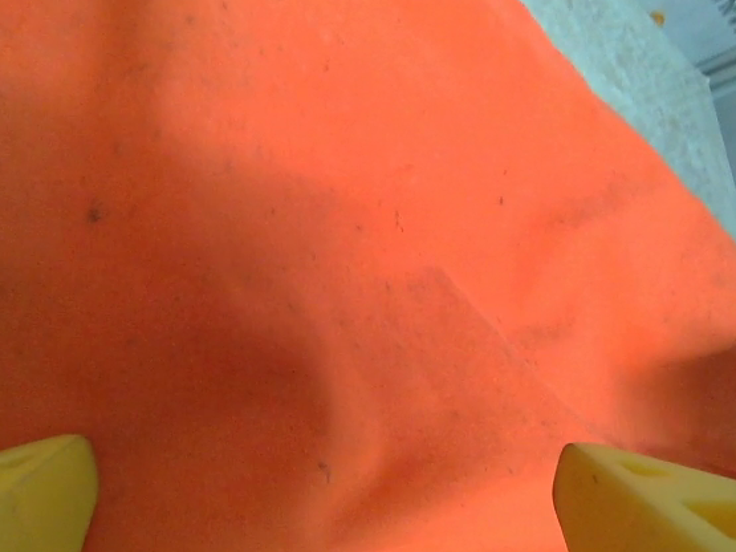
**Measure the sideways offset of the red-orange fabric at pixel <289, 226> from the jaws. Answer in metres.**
left by 0.009

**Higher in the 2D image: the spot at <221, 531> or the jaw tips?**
the jaw tips

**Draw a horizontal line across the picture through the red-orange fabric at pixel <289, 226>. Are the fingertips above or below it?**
below

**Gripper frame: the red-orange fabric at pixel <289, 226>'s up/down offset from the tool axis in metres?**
up by 0.024

